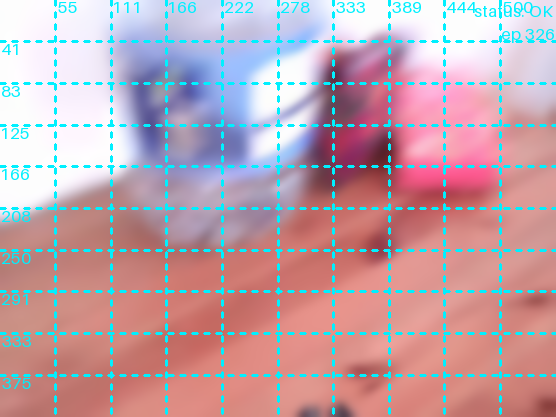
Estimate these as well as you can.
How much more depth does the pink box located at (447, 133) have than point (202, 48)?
200 mm

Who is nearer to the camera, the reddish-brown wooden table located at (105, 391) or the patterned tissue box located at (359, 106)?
The reddish-brown wooden table

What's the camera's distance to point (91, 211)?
622 mm

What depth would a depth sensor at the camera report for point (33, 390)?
462 mm

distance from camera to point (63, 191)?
631 mm

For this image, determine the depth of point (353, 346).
498 mm

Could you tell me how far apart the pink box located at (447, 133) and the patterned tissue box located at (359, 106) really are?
110 mm

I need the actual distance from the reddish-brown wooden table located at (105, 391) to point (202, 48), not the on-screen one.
238 mm

